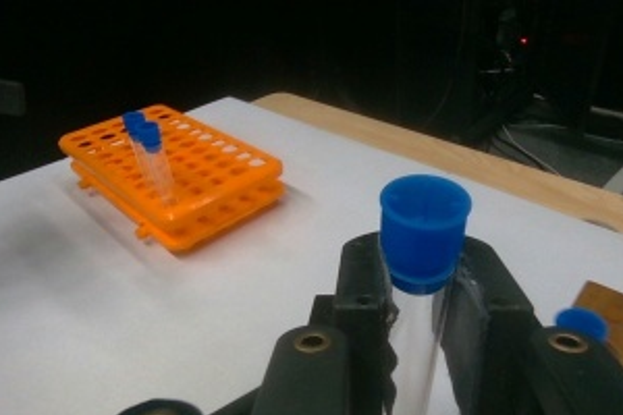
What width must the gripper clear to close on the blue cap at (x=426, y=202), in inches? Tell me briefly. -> The width of the blue cap at (x=426, y=202) is 0.5 inches.
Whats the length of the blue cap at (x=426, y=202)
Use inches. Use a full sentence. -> The physical length of the blue cap at (x=426, y=202) comes to roughly 0.8 inches.
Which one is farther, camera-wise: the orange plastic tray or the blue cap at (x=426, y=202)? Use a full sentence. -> Seen from the camera, of the orange plastic tray and the blue cap at (x=426, y=202) the further one is the orange plastic tray.
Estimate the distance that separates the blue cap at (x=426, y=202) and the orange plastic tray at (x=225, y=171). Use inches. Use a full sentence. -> The blue cap at (x=426, y=202) and the orange plastic tray at (x=225, y=171) are 14.6 inches apart.
